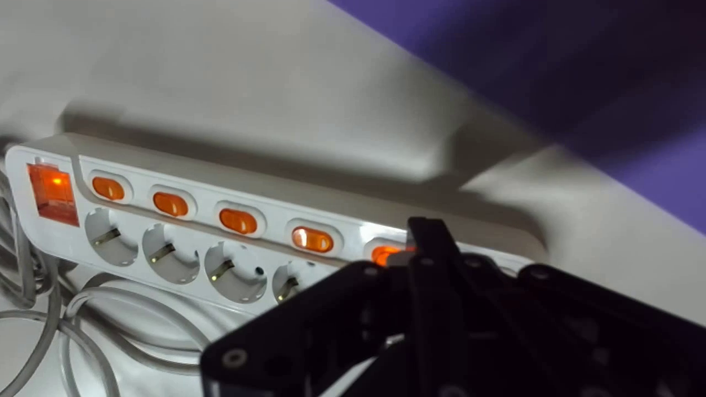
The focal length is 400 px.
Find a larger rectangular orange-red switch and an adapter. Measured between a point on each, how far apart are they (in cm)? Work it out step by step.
Larger rectangular orange-red switch: at (53, 194), depth: about 24.0 cm
Adapter: at (276, 220), depth: about 21.1 cm
Gap across the image: about 13.8 cm
Depth gap = 24.0 - 21.1 = 2.9 cm
Straight-line distance = sqrt(gap across the image^2 + depth gap^2) = sqrt(13.8^2 + 2.9^2) = 14.1 cm
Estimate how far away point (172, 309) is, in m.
0.294
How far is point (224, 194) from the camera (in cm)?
21.2
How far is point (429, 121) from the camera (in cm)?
20.8
